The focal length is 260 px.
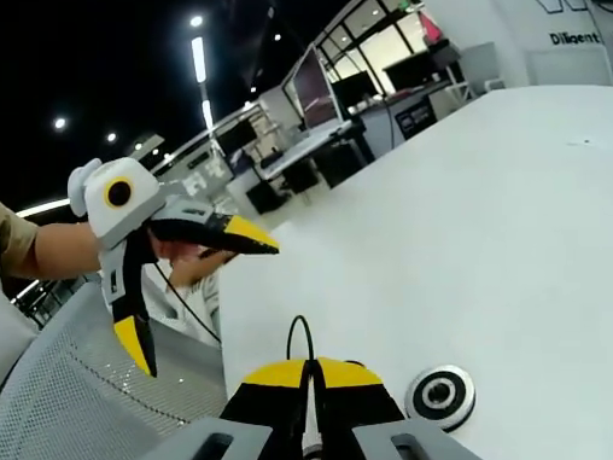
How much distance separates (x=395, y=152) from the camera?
0.58 meters

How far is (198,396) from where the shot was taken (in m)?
0.22

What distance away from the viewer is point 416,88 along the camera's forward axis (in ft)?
6.25

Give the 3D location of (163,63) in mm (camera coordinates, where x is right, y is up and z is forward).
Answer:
(-1644, 1900, 2118)

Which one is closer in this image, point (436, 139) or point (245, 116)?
point (436, 139)

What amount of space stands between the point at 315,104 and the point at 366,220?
48.5 cm

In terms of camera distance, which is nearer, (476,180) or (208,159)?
(476,180)

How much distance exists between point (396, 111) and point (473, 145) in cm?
155.3

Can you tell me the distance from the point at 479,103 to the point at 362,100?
1.78 m

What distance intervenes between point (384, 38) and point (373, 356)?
12.046 feet

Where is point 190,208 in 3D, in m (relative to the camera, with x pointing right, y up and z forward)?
(-0.110, 0.020, 0.222)

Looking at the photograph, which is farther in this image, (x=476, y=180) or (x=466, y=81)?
(x=466, y=81)

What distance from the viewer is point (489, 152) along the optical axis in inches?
13.24

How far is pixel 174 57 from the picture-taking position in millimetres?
2139

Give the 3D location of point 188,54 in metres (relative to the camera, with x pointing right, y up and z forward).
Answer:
(-1.403, 2.068, 2.263)

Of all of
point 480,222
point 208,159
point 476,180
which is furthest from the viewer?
point 208,159

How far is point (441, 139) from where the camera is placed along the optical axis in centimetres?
50.3

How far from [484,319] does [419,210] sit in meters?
0.20

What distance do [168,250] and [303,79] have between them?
0.67 m

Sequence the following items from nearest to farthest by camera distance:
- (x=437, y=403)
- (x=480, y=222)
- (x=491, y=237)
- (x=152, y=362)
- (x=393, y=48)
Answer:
(x=437, y=403), (x=152, y=362), (x=491, y=237), (x=480, y=222), (x=393, y=48)

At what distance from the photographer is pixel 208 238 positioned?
20.9cm

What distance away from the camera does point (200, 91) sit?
9.949 feet

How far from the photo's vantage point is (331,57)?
3473 millimetres
